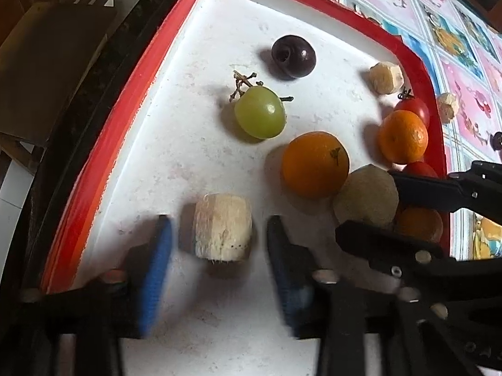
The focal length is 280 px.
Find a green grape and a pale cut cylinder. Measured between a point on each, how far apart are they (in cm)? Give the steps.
Green grape: at (259, 110), depth: about 13.6 cm
Pale cut cylinder: at (223, 223), depth: about 10.9 cm
Gap across the image: about 5.1 cm
Depth gap = 13.6 - 10.9 = 2.7 cm
Distance = sqrt(gap across the image^2 + depth gap^2) = sqrt(5.1^2 + 2.7^2) = 5.8 cm
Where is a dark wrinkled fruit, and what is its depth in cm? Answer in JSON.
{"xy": [292, 54], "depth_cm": 15.8}
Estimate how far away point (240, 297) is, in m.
0.119
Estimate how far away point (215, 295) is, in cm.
11.7
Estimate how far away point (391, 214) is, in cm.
12.3
